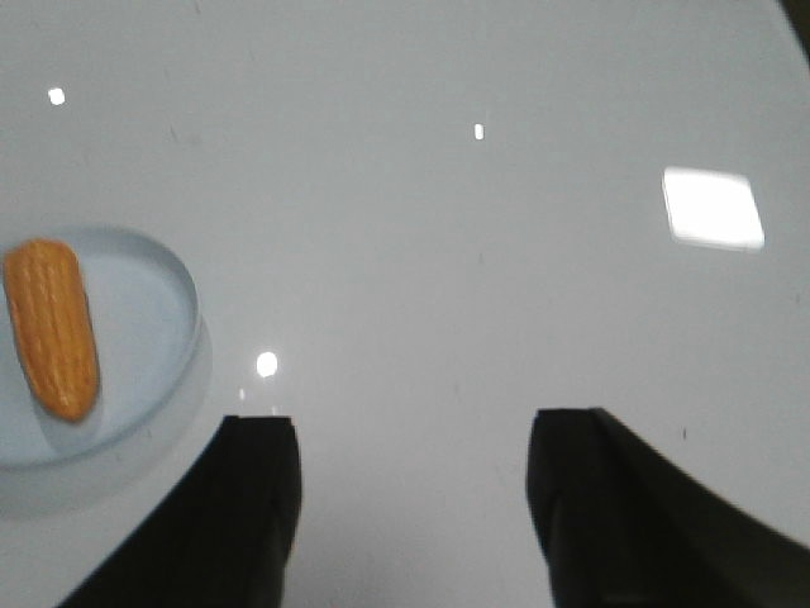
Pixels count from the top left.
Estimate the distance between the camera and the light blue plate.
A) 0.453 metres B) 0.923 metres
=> A
